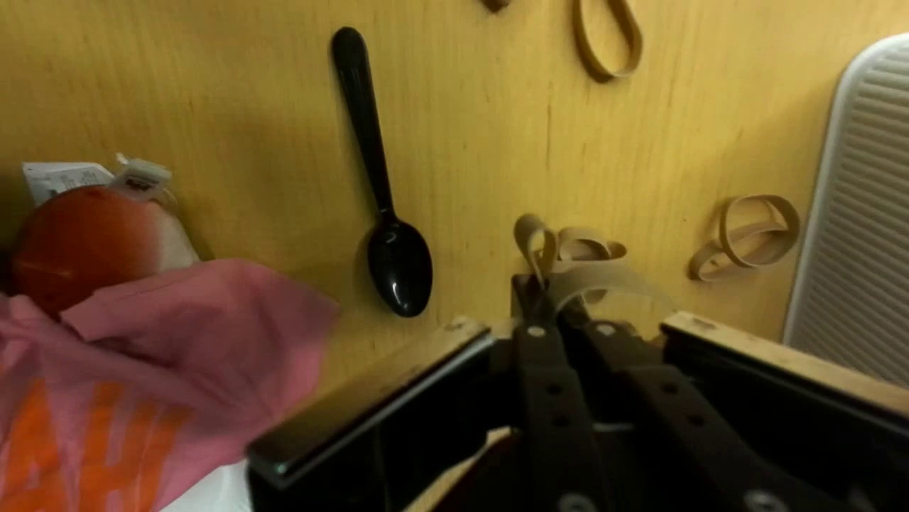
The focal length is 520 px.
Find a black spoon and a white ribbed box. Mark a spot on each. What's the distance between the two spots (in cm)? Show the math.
Black spoon: pixel (399, 266), depth ≈ 29.1 cm
White ribbed box: pixel (859, 235), depth ≈ 27.4 cm
Difference in the image plane ≈ 24.4 cm
Depth difference = 29.1 − 27.4 = 1.7 cm
Distance = √(difference in the image plane² + depth difference²) = √(24.4² + 1.7²) = 24.5 cm
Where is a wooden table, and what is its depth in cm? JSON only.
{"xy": [469, 143], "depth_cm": 27.6}
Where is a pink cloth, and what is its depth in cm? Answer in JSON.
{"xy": [221, 321], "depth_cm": 26.4}
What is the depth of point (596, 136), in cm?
27.8
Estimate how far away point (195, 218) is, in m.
0.29
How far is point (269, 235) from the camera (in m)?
0.29
